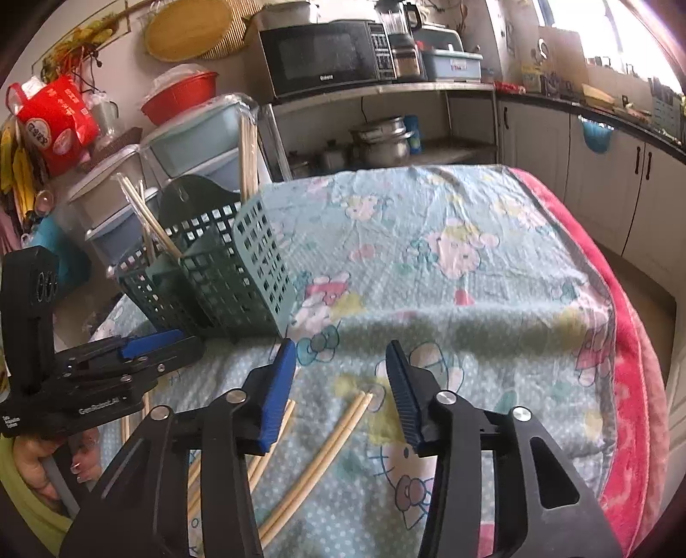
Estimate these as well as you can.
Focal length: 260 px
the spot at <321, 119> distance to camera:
105.4 cm
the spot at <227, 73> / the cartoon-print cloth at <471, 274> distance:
116.2 cm
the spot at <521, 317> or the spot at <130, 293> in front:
The spot at <521, 317>
